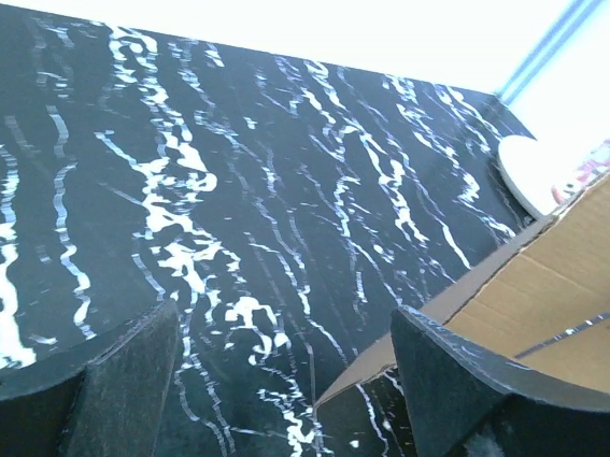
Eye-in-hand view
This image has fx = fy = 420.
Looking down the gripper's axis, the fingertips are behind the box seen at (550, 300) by 0.029 m.
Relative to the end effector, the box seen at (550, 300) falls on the right.
